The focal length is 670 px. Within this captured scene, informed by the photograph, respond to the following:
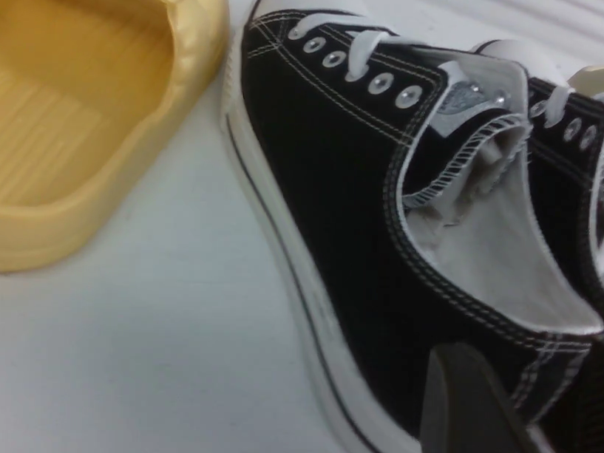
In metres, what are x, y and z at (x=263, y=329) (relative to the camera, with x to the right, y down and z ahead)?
(-0.014, 0.039, 0.249)

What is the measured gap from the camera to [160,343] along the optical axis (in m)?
0.229

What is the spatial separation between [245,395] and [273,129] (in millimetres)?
121

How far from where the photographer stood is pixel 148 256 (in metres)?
0.252

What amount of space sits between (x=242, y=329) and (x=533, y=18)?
43.9 centimetres

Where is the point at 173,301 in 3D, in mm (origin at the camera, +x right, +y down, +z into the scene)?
(-47, 28, 242)

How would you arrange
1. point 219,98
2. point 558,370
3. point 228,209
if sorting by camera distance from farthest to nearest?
point 219,98, point 228,209, point 558,370

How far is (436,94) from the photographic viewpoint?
23.7cm

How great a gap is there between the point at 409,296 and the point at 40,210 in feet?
0.397

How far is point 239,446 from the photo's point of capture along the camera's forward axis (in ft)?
0.703

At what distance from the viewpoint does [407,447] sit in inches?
9.08

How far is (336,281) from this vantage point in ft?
0.809

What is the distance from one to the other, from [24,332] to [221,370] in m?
0.066

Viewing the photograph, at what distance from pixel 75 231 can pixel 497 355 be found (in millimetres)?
143

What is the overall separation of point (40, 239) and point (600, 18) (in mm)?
539

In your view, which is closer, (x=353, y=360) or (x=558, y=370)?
(x=558, y=370)

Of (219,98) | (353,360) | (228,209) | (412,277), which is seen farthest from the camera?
(219,98)

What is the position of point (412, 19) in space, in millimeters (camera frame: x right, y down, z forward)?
(78, -148, 483)

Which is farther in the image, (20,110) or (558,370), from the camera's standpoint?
(20,110)

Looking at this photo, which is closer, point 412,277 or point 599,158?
point 412,277

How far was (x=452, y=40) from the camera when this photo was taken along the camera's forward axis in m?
0.483

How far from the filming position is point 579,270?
0.234m

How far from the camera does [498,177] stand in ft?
0.816
